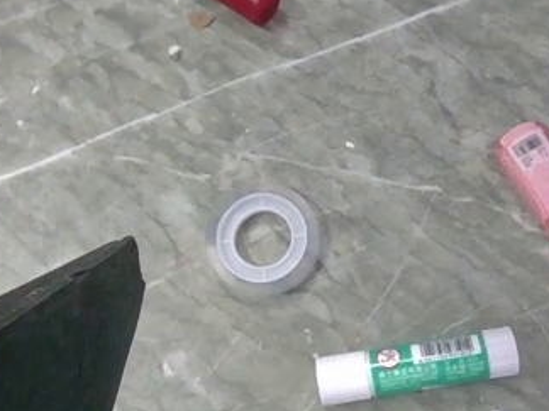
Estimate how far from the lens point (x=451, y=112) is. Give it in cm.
33.5 cm
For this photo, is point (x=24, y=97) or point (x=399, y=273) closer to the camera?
point (x=399, y=273)
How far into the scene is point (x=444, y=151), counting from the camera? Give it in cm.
33.1 cm
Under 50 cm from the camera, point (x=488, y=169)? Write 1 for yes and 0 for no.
1
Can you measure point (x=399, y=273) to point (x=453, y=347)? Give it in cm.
4.4 cm
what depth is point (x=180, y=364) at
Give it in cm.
32.8 cm
